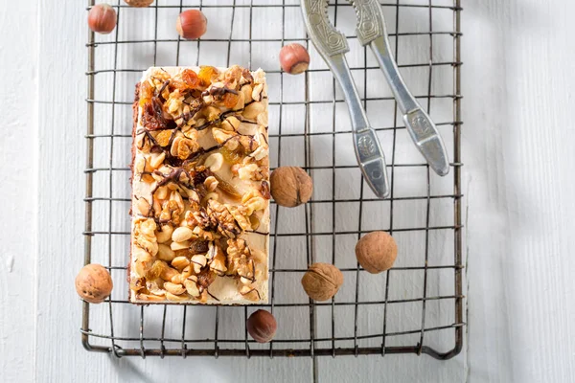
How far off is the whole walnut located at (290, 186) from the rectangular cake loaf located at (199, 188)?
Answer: About 3.1 in
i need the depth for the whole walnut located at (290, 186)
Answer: About 34.2 in
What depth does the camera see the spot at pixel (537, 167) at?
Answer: About 37.4 in
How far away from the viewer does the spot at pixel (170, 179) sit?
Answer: About 32.8 in
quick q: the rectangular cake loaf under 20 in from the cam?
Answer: Nope
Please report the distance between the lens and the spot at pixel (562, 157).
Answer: About 37.3 in
